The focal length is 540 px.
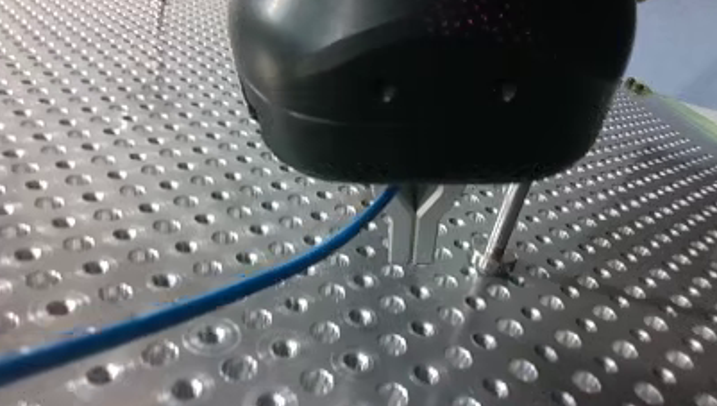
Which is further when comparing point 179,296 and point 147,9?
point 147,9

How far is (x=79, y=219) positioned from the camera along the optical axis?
0.185 metres

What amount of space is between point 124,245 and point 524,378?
0.430 ft

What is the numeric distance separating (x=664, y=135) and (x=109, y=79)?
1.464 feet

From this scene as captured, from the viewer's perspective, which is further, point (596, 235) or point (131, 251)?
point (596, 235)

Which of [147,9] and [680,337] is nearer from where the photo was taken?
[680,337]

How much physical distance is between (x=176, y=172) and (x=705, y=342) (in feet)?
0.704

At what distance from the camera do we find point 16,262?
15.9cm

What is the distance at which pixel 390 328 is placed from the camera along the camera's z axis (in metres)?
0.165

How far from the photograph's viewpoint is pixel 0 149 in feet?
0.713

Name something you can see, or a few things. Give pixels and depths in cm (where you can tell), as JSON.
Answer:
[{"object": "blue cable", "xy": [220, 294]}, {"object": "thin post", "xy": [506, 228], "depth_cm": 20.3}]

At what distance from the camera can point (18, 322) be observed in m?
0.139

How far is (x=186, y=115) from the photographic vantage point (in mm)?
292

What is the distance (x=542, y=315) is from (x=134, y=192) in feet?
0.519

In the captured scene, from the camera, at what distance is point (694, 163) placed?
415 millimetres

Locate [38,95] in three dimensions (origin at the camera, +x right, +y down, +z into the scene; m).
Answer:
(-0.157, -0.052, 0.273)

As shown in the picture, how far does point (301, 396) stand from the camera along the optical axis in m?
0.135

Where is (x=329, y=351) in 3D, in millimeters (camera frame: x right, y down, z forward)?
(-8, 42, 151)
